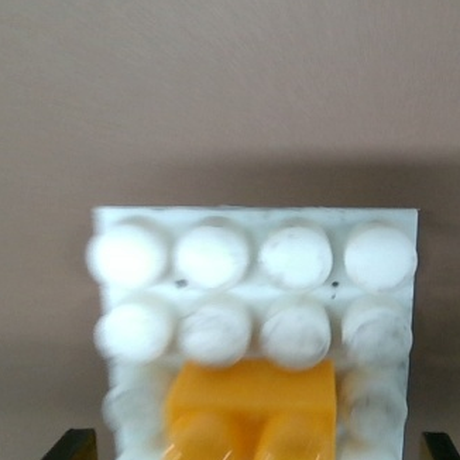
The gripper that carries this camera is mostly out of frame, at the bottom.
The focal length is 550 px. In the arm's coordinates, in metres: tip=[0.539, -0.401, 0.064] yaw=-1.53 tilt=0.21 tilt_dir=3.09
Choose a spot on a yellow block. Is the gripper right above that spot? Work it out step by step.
Yellow block: at (251, 436)
Where the gripper would land: (265, 400)
Gap right in the picture ≈ -0.004 m
Gap up in the picture ≈ -0.011 m
Picture right, in the arm's axes = (cos(yaw), sin(yaw)) = (cos(-1.53), sin(-1.53)) = (0.041, -0.999)
Picture up, in the arm's axes = (-sin(yaw), cos(yaw)) = (0.999, 0.041)
Move = gap right * picture right + gap up * picture up = -0.004 * (0.041, -0.999) + (-0.011) * (0.999, 0.041) = (-0.011, 0.004) m
Target = tip + move = (0.539, -0.401) + (-0.011, 0.004) = (0.528, -0.397) m
Distance to move = sqrt((-0.011)^2 + 0.004^2) = 0.012 m
Lined up (within 0.02 m)? 0.012 < 0.02, so yes
